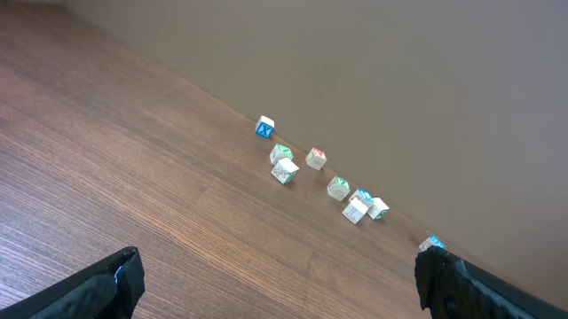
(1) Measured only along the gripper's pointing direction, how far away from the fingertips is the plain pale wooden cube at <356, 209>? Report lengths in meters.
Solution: 0.343 m
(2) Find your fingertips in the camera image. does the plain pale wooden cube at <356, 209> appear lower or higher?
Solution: higher
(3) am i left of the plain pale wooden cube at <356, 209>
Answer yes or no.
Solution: yes
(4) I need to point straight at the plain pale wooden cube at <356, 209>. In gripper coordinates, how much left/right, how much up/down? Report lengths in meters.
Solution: 0.124 m right; 0.227 m down
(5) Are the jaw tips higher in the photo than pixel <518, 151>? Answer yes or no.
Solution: no
